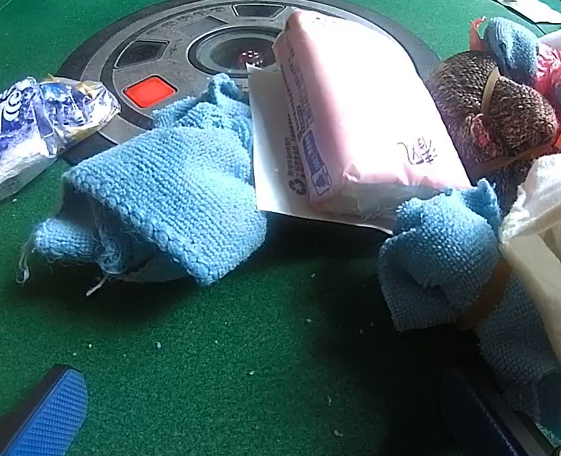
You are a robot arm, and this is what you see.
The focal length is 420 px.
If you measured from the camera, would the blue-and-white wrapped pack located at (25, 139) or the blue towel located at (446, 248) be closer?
The blue towel
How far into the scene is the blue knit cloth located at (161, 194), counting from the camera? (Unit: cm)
10.2 cm
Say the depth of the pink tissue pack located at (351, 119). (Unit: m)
0.113 m
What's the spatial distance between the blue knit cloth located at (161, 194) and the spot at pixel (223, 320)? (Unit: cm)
4.4 cm
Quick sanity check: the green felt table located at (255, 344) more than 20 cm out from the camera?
Nope
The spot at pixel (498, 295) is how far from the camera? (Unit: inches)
3.9 in
